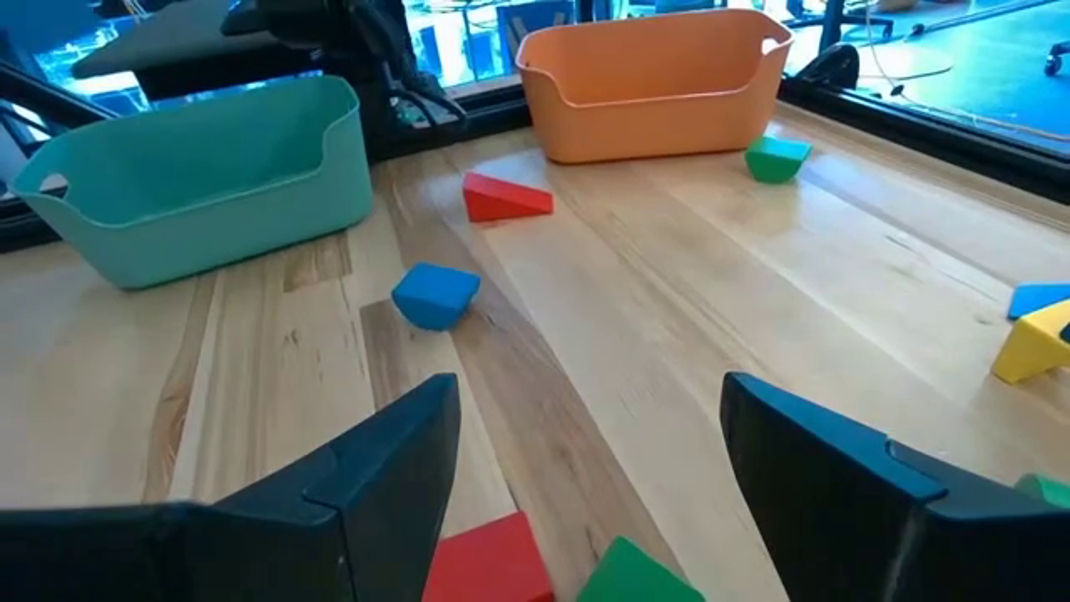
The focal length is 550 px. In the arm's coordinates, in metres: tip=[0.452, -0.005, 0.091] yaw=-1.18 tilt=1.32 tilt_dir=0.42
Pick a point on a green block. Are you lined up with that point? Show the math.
Green block: pixel (644, 574)
Where the gripper would land, going straight down: (616, 588)
Gap right in the picture ≈ 0.009 m
Gap up in the picture ≈ 0.004 m
Picture right, in the arm's axes = (cos(yaw), sin(yaw)) = (cos(-1.18), sin(-1.18)) = (0.381, -0.925)
Picture up, in the arm's axes = (-sin(yaw), cos(yaw)) = (0.925, 0.381)
Move = gap right × picture right + gap up × picture up = 0.009 × (0.381, -0.925) + 0.004 × (0.925, 0.381) = (0.007, -0.007) m
Target = tip + move = (0.452, -0.005) + (0.007, -0.007) = (0.459, -0.012) m
Distance to move = √(0.007² + (-0.007)²) = 0.010 m
Lined up (within 0.02 m)? 0.010 < 0.02, so yes
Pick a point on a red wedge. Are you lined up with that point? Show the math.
Red wedge: pixel (500, 198)
Where the gripper would land, going straight down: (616, 588)
Gap right in the picture ≈ -0.051 m
Gap up in the picture ≈ 0.265 m
Picture right, in the arm's axes = (cos(yaw), sin(yaw)) = (cos(-1.18), sin(-1.18)) = (0.381, -0.925)
Picture up, in the arm's axes = (-sin(yaw), cos(yaw)) = (0.925, 0.381)
Move = gap right × picture right + gap up × picture up = -0.051 × (0.381, -0.925) + 0.265 × (0.925, 0.381) = (0.226, 0.148) m
Target = tip + move = (0.452, -0.005) + (0.226, 0.148) = (0.678, 0.143) m
Distance to move = √(0.226² + 0.148²) = 0.270 m
Lined up (within 0.02 m)? 0.270 ≥ 0.02, so no
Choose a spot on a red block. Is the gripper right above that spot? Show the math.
Red block: pixel (494, 554)
Where the gripper would land, going straight down: (616, 588)
Gap right in the picture ≈ -0.036 m
Gap up in the picture ≈ 0.015 m
Picture right, in the arm's axes = (cos(yaw), sin(yaw)) = (cos(-1.18), sin(-1.18)) = (0.381, -0.925)
Picture up, in the arm's axes = (-sin(yaw), cos(yaw)) = (0.925, 0.381)
Move = gap right × picture right + gap up × picture up = -0.036 × (0.381, -0.925) + 0.015 × (0.925, 0.381) = (0.000, 0.039) m
Target = tip + move = (0.452, -0.005) + (0.000, 0.039) = (0.452, 0.034) m
Distance to move = √(0.000² + 0.039²) = 0.039 m
Lined up (within 0.02 m)? 0.039 ≥ 0.02, so no
